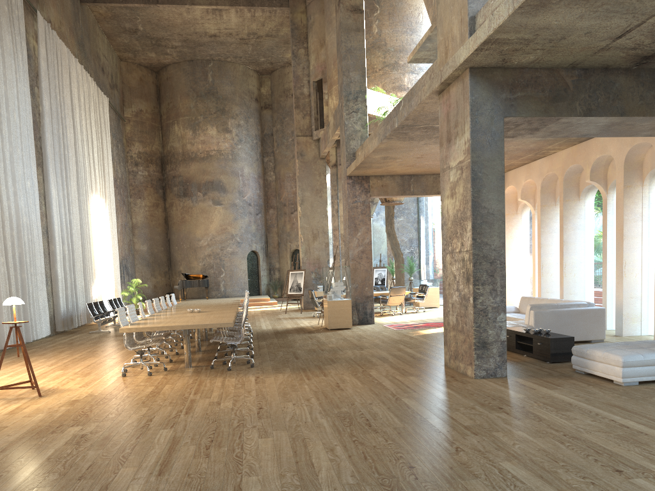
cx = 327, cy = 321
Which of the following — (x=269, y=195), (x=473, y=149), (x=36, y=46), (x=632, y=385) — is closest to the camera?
(x=632, y=385)

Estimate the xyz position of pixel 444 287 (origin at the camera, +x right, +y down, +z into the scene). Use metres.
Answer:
(1.69, -0.49, 8.09)

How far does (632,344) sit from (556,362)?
1.17 metres

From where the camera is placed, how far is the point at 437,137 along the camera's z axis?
10.5 meters

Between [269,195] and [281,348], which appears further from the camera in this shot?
[269,195]

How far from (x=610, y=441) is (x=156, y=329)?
5.97 m

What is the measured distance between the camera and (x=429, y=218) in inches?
1262

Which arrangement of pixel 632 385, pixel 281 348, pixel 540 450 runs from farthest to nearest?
pixel 281 348
pixel 632 385
pixel 540 450

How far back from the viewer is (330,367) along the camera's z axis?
333 inches

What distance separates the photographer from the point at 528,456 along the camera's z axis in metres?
4.23

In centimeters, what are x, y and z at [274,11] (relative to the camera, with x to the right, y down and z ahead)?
(-205, -1204, 2185)

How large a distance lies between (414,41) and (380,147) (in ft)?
26.1

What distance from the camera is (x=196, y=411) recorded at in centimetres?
607

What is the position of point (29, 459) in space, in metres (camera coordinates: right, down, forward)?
(-2.47, 1.14, 4.66)

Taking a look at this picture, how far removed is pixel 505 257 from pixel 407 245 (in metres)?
14.4

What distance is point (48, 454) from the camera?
477cm

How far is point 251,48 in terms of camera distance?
2529 cm

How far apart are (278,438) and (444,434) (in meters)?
1.45

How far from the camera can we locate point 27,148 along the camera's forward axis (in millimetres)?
13782

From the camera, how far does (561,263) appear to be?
12.5m

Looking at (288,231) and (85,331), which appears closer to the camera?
(85,331)

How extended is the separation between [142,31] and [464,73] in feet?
67.5

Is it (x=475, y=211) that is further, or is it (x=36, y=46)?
(x=36, y=46)
